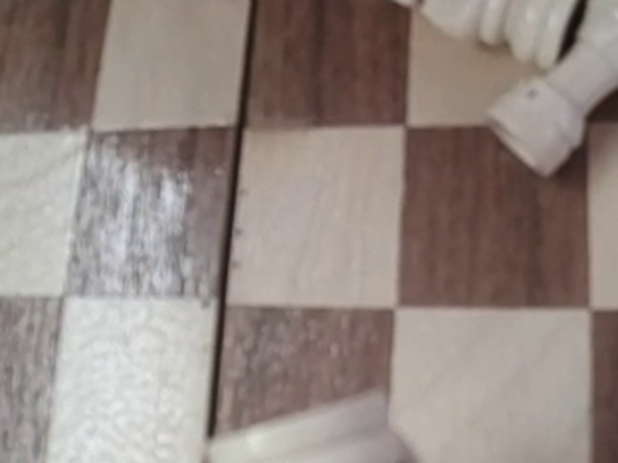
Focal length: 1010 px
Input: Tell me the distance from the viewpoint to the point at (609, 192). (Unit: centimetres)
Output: ~15.4cm.
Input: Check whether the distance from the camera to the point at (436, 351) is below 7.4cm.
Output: No.
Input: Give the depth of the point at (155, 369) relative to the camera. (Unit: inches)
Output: ~6.5in.
